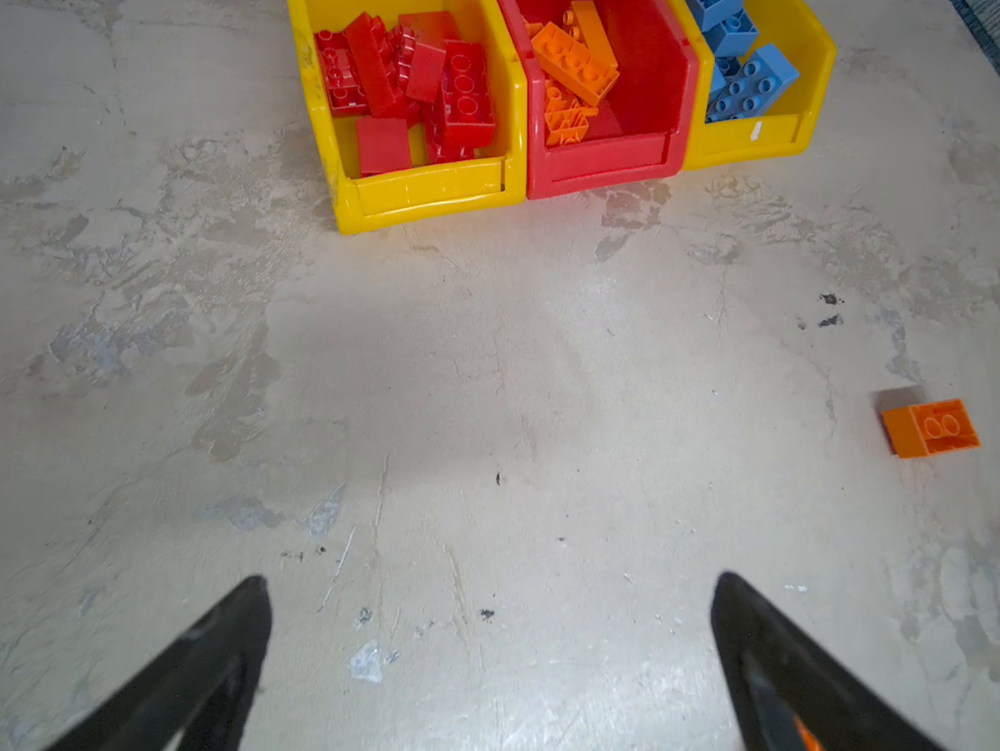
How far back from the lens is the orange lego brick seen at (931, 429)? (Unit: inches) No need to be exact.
12 in from the camera.
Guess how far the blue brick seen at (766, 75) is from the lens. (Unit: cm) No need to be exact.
That's 32 cm.
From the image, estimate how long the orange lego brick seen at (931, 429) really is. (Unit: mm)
Roughly 57 mm.
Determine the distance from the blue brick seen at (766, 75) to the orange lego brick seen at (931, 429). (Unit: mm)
They're about 257 mm apart.
